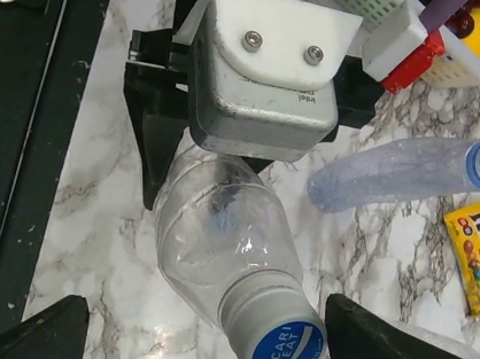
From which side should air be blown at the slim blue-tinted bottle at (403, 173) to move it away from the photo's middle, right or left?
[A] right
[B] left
B
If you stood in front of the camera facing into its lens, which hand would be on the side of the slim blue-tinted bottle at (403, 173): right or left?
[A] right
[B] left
B
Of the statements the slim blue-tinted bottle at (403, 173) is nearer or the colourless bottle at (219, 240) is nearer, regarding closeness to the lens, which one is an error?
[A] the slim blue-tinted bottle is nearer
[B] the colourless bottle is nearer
A
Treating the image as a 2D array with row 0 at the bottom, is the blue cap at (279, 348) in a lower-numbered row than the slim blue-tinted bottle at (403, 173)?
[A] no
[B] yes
B
